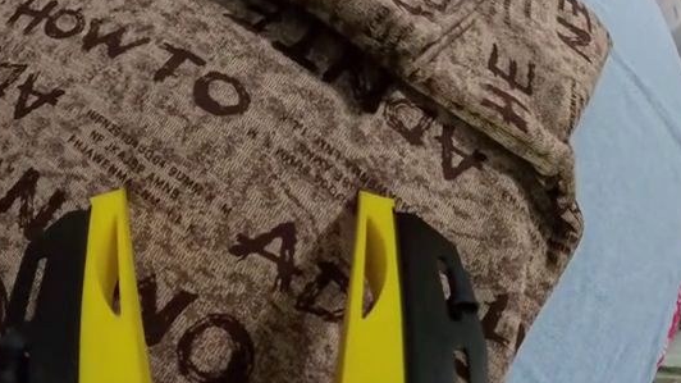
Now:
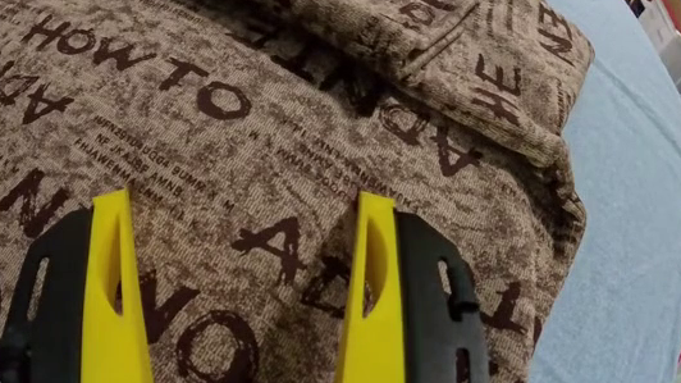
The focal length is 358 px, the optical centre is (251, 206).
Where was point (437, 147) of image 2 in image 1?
[440, 148]
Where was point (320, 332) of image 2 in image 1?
[312, 336]
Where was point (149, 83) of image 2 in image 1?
[142, 73]
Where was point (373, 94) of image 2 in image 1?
[378, 87]
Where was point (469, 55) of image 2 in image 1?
[482, 45]
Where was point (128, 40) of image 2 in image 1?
[119, 22]
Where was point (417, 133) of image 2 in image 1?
[422, 132]
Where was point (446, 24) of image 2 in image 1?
[461, 11]
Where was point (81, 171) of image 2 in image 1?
[76, 171]
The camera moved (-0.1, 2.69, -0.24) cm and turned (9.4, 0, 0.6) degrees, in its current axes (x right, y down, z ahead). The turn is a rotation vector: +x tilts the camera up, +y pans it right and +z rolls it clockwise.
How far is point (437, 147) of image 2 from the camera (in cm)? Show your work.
In image 1: (440, 148)
Lens distortion: too large to triangulate
Depth by eye ≈ 16.7 cm
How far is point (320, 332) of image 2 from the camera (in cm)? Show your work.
In image 1: (312, 336)
Lens distortion: small
Without the rotation = (312, 336) rotated by (-9.4, 0, -0.6) degrees = (319, 407)
Parallax in y = 407 - 332 = 75 px
Pixels from centre = 407 - 206 = 201 px
Depth = (focal length × move down - pixels from centre × move ahead) / parallax = (358 × 2.69 - 201 × (-0.24)) / 75 = (963.02 - (-48.24)) / 75 = 1011.26 / 75 = 13.5 cm
